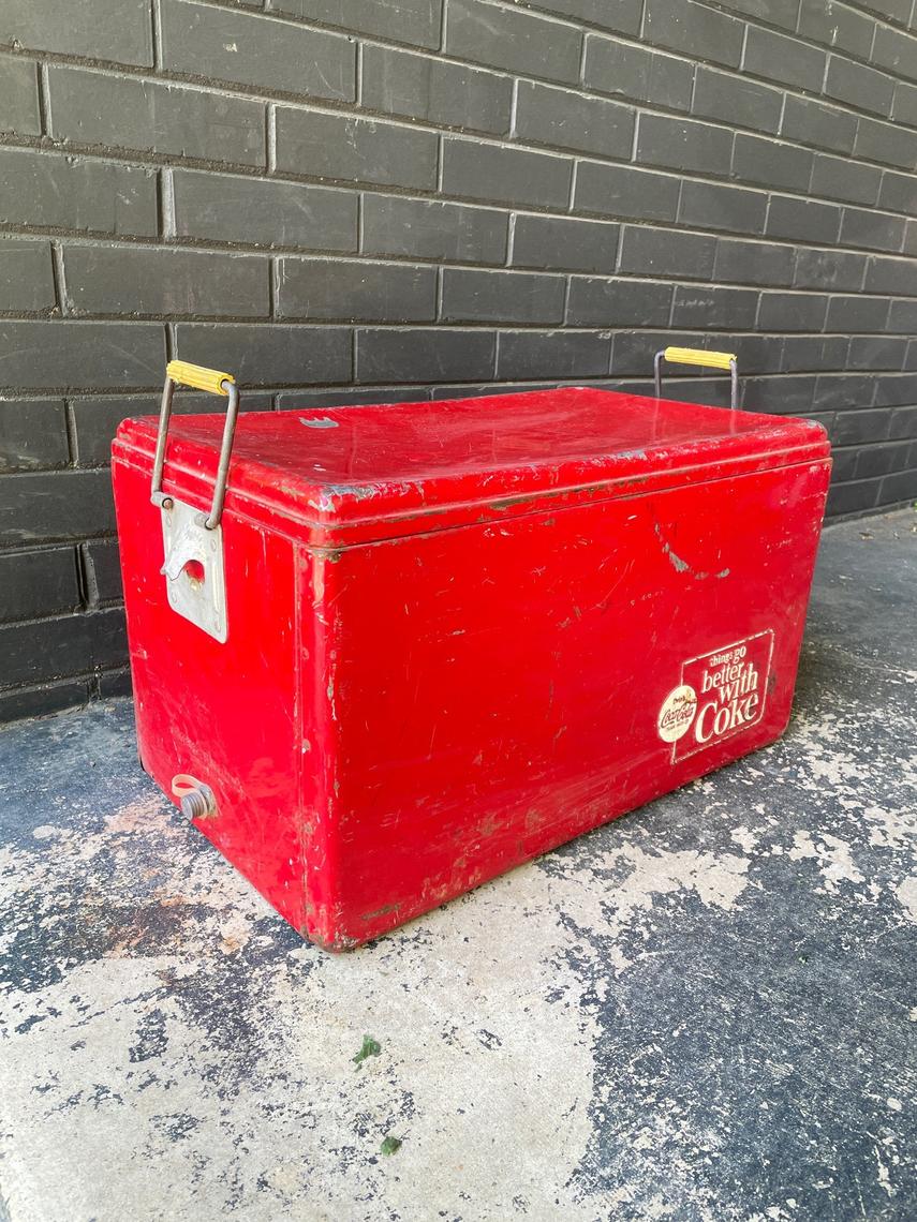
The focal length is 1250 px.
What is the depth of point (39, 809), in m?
1.14
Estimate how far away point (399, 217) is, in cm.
142.5
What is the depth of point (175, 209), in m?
1.26
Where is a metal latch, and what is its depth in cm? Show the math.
Position in the image: (190, 522)
Endpoints: (192, 366), (200, 627)
Apparent size = √((200 − 192)² + (627 − 366)²) = 261 px
True size ≈ 20.6 cm
Depth = focal length × true size ÷ apparent size = 1250 × 20.6 ÷ 261 = 98.7 cm
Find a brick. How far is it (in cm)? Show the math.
Position in the image: (153, 116)
Endpoints: (50, 99), (263, 136)
Apparent size = √((263 − 50)² + (136 − 99)²) = 216 px
True size ≈ 21.0 cm
Depth = focal length × true size ÷ apparent size = 1250 × 21.0 ÷ 216 = 121.5 cm
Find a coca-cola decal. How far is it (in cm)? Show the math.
Position in the image: (716, 696)
Endpoints: (671, 757), (773, 634)
Apparent size = √((773 − 671)² + (757 − 634)²) = 160 px
True size ≈ 15.3 cm
Depth = focal length × true size ÷ apparent size = 1250 × 15.3 ÷ 160 = 119.5 cm
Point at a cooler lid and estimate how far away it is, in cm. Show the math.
Position in the image: (461, 456)
Endpoints: (129, 461), (823, 436)
Apparent size = √((823 − 129)² + (461 − 436)²) = 694 px
True size ≈ 56.6 cm
Depth = focal length × true size ÷ apparent size = 1250 × 56.6 ÷ 694 = 101.9 cm
